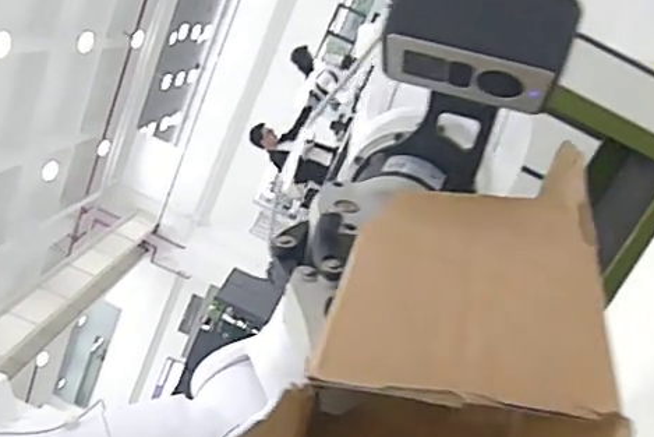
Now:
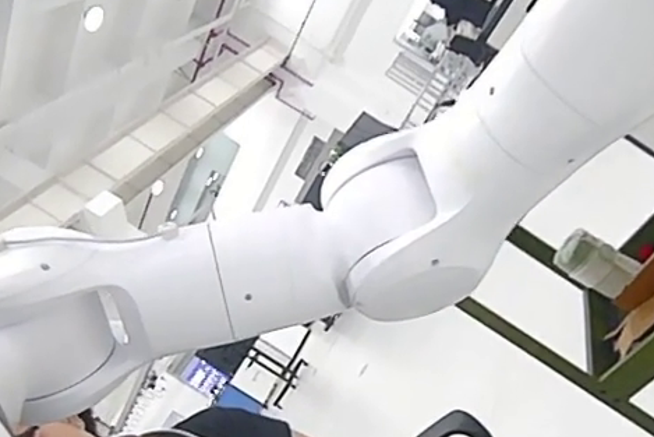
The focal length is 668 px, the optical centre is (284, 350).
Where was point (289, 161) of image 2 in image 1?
[171, 319]
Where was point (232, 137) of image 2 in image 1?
[112, 302]
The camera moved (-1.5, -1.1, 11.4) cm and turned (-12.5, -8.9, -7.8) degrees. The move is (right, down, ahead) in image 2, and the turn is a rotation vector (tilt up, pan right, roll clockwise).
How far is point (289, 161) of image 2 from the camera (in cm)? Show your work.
In image 1: (171, 319)
Lens distortion: small
Corrected for the turn = (171, 319) rotated by (12.5, 8.9, 7.8) degrees = (289, 162)
Parallax in y = 162 - 161 = 1 px, too small to triangulate
Depth ~ 630.3 cm
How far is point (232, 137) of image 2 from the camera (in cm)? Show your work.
In image 1: (112, 302)
Lens distortion: small
Corrected for the turn = (112, 302) rotated by (12.5, 8.9, 7.8) degrees = (232, 138)
Parallax in y = 138 - 137 = 1 px, too small to triangulate
Depth ~ 640.1 cm
